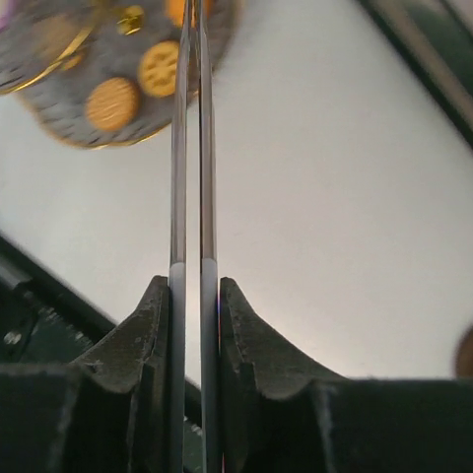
Measured horizontally, which side edge of the photo is a shorter distance from the cookie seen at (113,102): right or left?
left

Seen from the wrist camera, if the arm fetches the cookie and brings it back to the gripper's starting point, is the trip out a move to the left?
yes

